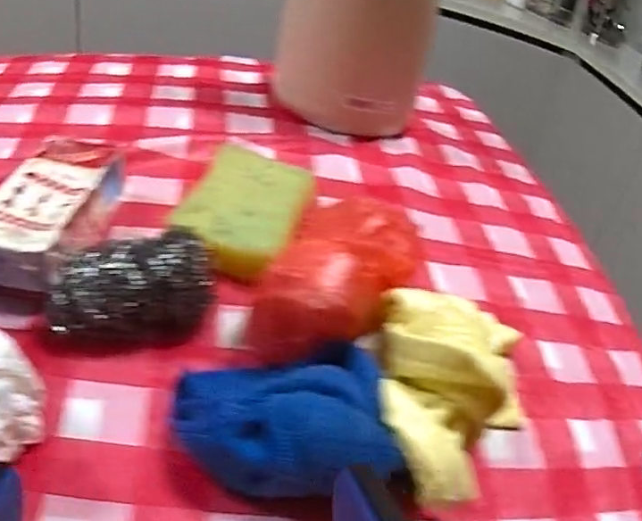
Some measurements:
Tell me how far into the scene pixel (226, 46) sits, measured from the camera. A rough figure will do. Tell me briefly. Answer: Close to 154 centimeters.
Calculate the distance from pixel (514, 289) to pixel (486, 478). A rough figure will do. Tell me briefly. Answer: Around 15 centimeters, point to point.
Please tell me the depth of pixel (37, 360) as seen from the camera. A rough figure will do. Tell me briefly. Answer: Approximately 21 centimeters.
Depth reading at pixel (486, 478)? A rough figure will do. Tell me briefly. Answer: The camera is 23 centimeters from pixel (486, 478).
whether pixel (455, 356) is farther from the viewer than pixel (447, 48) Answer: no
Range to pixel (557, 50)? A rough figure will do. Tell me briefly. Answer: Depth: 173 centimeters.
